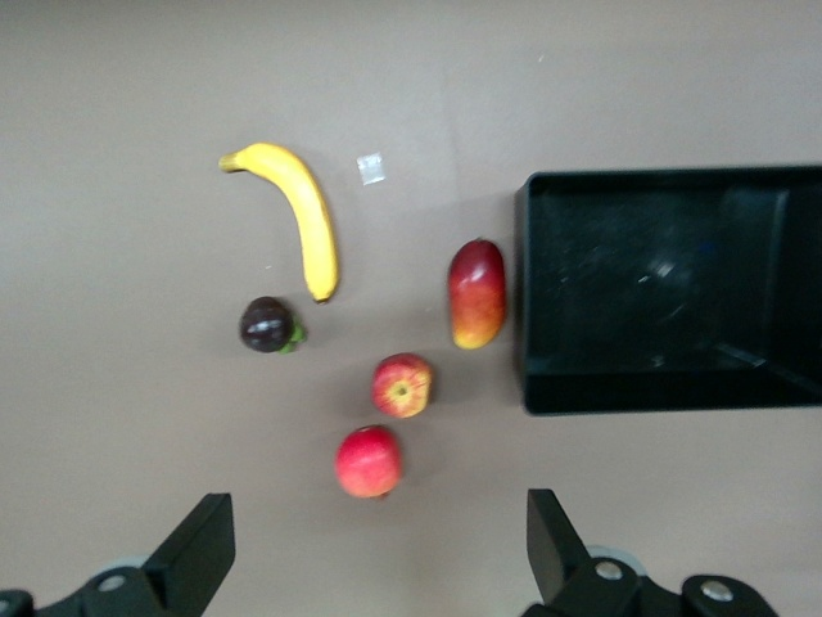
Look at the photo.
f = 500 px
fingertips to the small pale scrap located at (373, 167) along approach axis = 41 centimetres
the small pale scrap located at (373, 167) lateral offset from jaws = left by 4 centimetres
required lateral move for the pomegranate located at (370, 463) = left
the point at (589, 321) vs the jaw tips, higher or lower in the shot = higher
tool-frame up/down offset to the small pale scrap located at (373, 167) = up by 19 centimetres
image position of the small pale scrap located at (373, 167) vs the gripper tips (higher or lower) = higher
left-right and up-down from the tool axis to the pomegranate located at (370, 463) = left by 4 centimetres, down by 14 centimetres
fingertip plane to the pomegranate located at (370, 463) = 38 centimetres
